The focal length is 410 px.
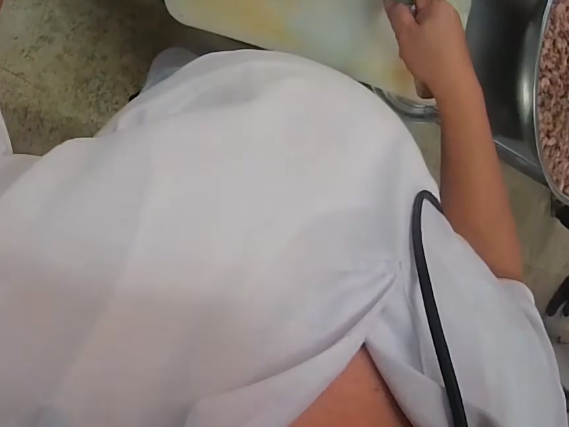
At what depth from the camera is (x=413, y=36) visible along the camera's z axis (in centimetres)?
35.8

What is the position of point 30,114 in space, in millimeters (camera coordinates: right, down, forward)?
(-886, -323, 1185)

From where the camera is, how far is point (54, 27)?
105.3cm

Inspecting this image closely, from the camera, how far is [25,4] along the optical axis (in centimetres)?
99.8

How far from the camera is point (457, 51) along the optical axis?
1.144ft

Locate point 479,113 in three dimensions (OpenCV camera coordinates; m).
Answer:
(0.198, -0.088, 0.361)

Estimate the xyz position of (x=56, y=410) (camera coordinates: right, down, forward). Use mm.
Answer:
(-70, 70, 108)

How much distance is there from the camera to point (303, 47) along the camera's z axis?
0.437 meters

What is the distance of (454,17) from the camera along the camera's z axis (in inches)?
13.88

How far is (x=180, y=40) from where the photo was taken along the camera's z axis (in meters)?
1.220

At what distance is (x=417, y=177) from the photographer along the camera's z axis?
0.282 metres

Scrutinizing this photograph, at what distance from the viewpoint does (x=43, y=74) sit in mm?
1127

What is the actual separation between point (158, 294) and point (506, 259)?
0.362 metres
